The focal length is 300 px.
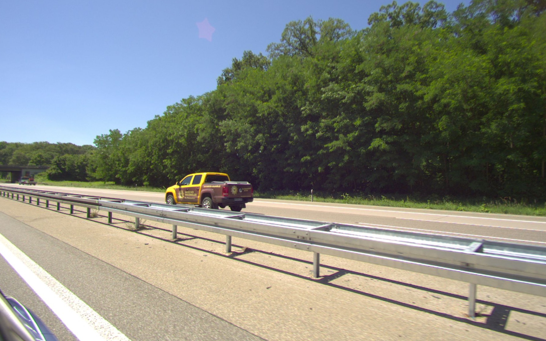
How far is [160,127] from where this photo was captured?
4618 cm

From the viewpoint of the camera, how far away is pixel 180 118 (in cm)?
4506

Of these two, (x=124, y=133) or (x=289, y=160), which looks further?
(x=124, y=133)

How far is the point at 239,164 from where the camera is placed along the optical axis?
38.7 m

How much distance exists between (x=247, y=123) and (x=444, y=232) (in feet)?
84.8

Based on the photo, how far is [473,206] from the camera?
70.7 feet

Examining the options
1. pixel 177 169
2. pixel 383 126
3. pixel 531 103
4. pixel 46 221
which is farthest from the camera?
pixel 177 169

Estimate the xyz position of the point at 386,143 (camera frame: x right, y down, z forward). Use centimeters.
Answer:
(955, -222, 2524)

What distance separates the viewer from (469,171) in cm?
2471

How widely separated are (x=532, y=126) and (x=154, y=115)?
51.1m

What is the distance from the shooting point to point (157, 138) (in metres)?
47.5

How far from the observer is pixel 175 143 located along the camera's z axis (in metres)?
45.3

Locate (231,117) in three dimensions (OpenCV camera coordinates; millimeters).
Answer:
(-4829, -5997, 34879)

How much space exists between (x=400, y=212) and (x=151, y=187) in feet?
163

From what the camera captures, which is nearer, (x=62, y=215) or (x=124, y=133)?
(x=62, y=215)

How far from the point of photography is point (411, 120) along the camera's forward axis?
995 inches

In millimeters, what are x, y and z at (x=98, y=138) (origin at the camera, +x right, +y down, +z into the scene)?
(-41744, -7465, 70550)

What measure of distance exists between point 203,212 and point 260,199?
386 cm

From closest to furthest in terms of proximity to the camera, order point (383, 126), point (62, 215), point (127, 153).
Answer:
point (62, 215), point (383, 126), point (127, 153)

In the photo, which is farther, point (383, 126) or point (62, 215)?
point (383, 126)

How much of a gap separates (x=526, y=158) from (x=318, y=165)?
1582cm

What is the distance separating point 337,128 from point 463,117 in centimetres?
1064

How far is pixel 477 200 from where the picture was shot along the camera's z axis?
904 inches
